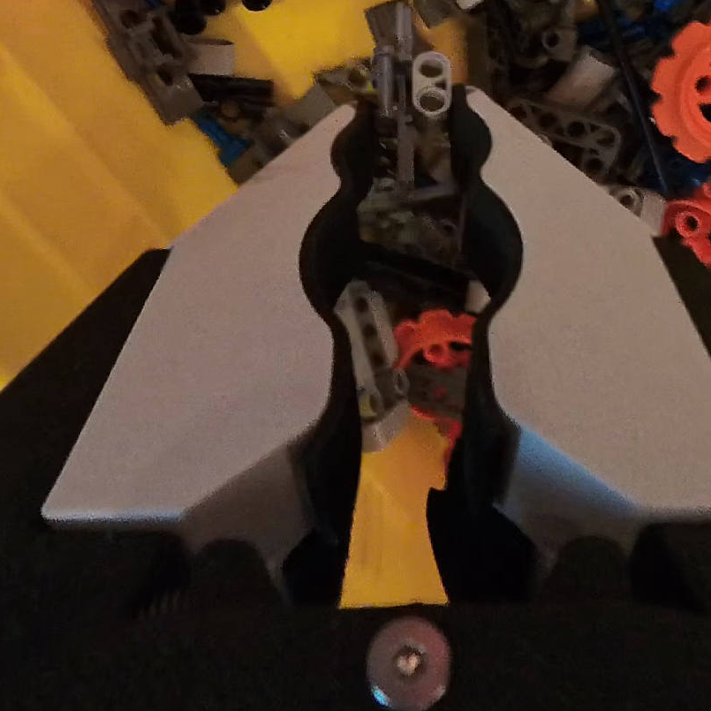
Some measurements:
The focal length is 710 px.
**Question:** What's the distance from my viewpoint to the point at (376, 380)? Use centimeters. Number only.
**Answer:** 21.1

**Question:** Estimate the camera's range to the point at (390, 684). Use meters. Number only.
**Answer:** 0.058

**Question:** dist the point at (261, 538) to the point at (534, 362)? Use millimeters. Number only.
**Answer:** 33

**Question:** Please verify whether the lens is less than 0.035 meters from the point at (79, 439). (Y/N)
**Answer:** N.

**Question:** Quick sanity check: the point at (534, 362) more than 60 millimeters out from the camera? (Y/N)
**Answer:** Y.

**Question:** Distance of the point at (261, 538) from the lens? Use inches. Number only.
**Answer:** 3.1

